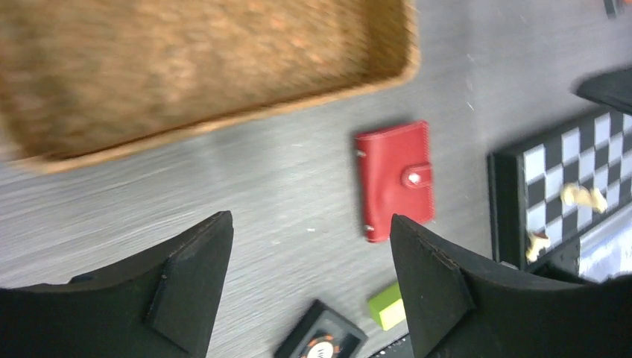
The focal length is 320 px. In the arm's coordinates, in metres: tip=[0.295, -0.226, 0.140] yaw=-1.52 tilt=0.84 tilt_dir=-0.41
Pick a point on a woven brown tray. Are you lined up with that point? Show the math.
Woven brown tray: pixel (133, 74)
Going straight down, the gripper lands at: (243, 182)
Gap right in the image ≈ -0.074 m
Gap up in the image ≈ 0.079 m
Image right, in the arm's axes = (cos(yaw), sin(yaw)) = (cos(-1.52), sin(-1.52)) = (0.051, -0.999)
Image up, in the arm's axes = (-sin(yaw), cos(yaw)) = (0.999, 0.051)
Move = gap right × image right + gap up × image up = -0.074 × (0.051, -0.999) + 0.079 × (0.999, 0.051) = (0.075, 0.078) m
Target = tip + move = (0.295, -0.226) + (0.075, 0.078) = (0.370, -0.148) m
Length of the move = √(0.075² + 0.078²) = 0.108 m
Lined up (within 0.02 m)? 0.108 ≥ 0.02, so no
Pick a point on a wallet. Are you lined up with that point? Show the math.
Wallet: pixel (393, 148)
Going straight down, the gripper lands at: (243, 182)
Gap right in the image ≈ 0.133 m
Gap up in the image ≈ 0.025 m
Image right, in the arm's axes = (cos(yaw), sin(yaw)) = (cos(-1.52), sin(-1.52)) = (0.051, -0.999)
Image up, in the arm's axes = (-sin(yaw), cos(yaw)) = (0.999, 0.051)
Move = gap right × image right + gap up × image up = 0.133 × (0.051, -0.999) + 0.025 × (0.999, 0.051) = (0.032, -0.132) m
Target = tip + move = (0.295, -0.226) + (0.032, -0.132) = (0.327, -0.358) m
Length of the move = √(0.032² + (-0.132)²) = 0.136 m
Lined up (within 0.02 m)? 0.136 ≥ 0.02, so no
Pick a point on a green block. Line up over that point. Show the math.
Green block: pixel (384, 303)
Going straight down, the gripper lands at: (243, 182)
Gap right in the image ≈ 0.138 m
Gap up in the image ≈ -0.135 m
Image right, in the arm's axes = (cos(yaw), sin(yaw)) = (cos(-1.52), sin(-1.52)) = (0.051, -0.999)
Image up, in the arm's axes = (-sin(yaw), cos(yaw)) = (0.999, 0.051)
Move = gap right × image right + gap up × image up = 0.138 × (0.051, -0.999) + (-0.135) × (0.999, 0.051) = (-0.128, -0.145) m
Target = tip + move = (0.295, -0.226) + (-0.128, -0.145) = (0.167, -0.371) m
Length of the move = √((-0.128)² + (-0.145)²) = 0.193 m
Lined up to begin with (within 0.02 m)? 0.193 ≥ 0.02, so no
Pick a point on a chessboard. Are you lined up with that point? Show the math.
Chessboard: pixel (577, 154)
Going straight down, the gripper lands at: (243, 182)
Gap right in the image ≈ 0.413 m
Gap up in the image ≈ 0.013 m
Image right, in the arm's axes = (cos(yaw), sin(yaw)) = (cos(-1.52), sin(-1.52)) = (0.051, -0.999)
Image up, in the arm's axes = (-sin(yaw), cos(yaw)) = (0.999, 0.051)
Move = gap right × image right + gap up × image up = 0.413 × (0.051, -0.999) + 0.013 × (0.999, 0.051) = (0.034, -0.412) m
Target = tip + move = (0.295, -0.226) + (0.034, -0.412) = (0.329, -0.638) m
Length of the move = √(0.034² + (-0.412)²) = 0.413 m
Lined up (within 0.02 m)? 0.413 ≥ 0.02, so no
